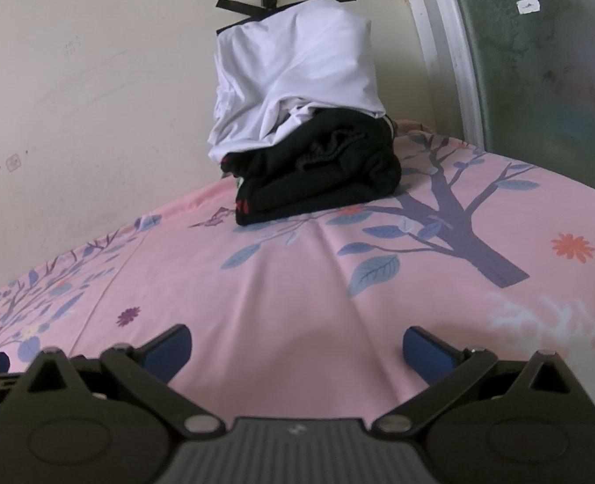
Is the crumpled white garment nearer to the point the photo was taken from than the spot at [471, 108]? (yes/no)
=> yes
